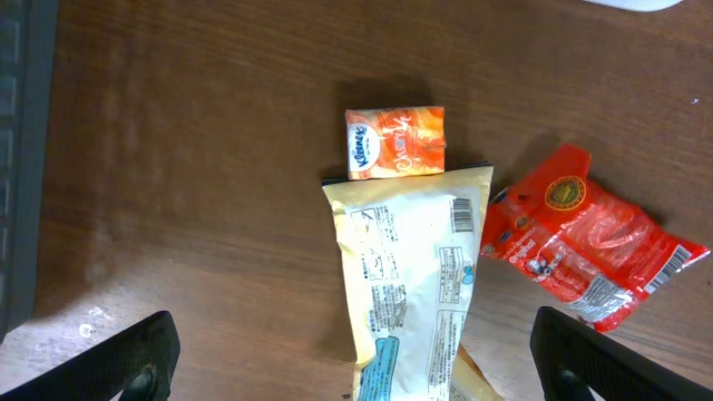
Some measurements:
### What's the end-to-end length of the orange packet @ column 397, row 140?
2.9 inches.

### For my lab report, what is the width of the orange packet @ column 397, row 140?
2.0 inches.

